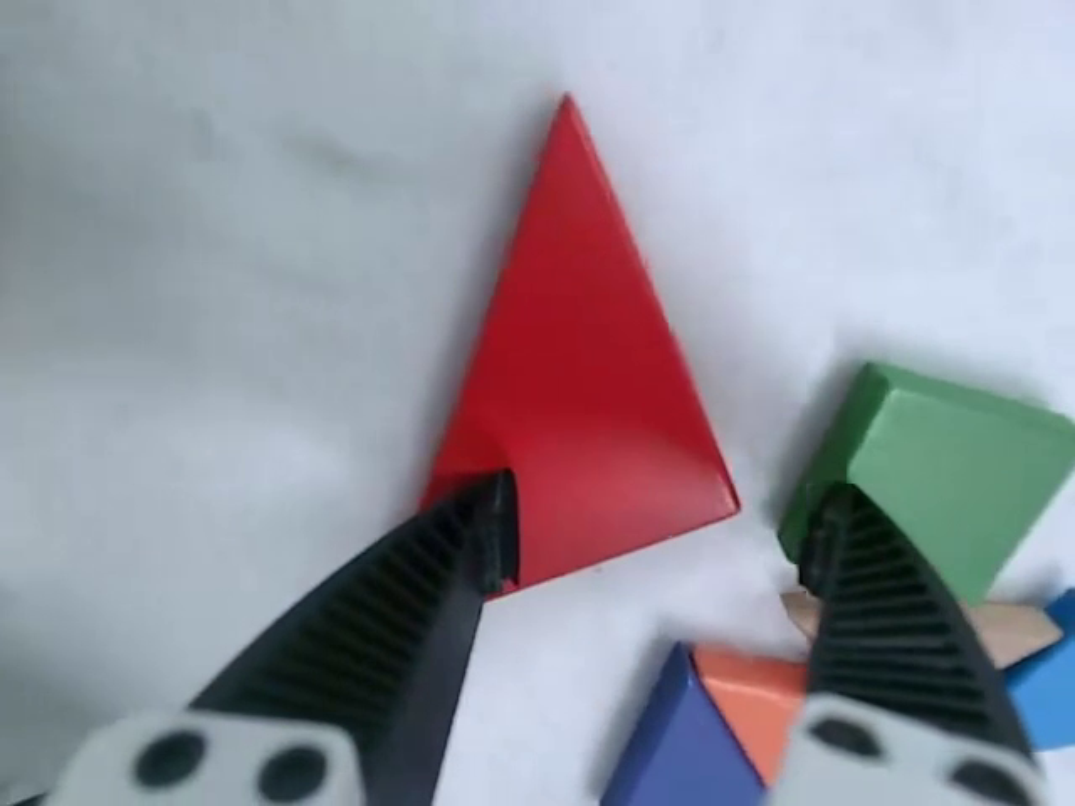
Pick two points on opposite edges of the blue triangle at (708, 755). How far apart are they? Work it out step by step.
Actual size ≈ 2.9 cm
Edges: (639, 723), (760, 780)
Size in pixels = √((760 - 639)² + (780 - 723)²) = 134 px
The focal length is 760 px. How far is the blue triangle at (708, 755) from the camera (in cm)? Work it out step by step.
Distance from the camera = focal length · actual size / size in pixels = 760 · 2.9 / 134 = 16.4 cm
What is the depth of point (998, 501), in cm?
13.4
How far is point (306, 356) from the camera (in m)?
0.136
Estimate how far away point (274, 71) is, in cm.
11.7
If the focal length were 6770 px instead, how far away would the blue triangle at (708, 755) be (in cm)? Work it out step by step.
Distance from the camera = focal length · actual size / size in pixels = 6770 · 2.9 / 134 = 146.5 cm
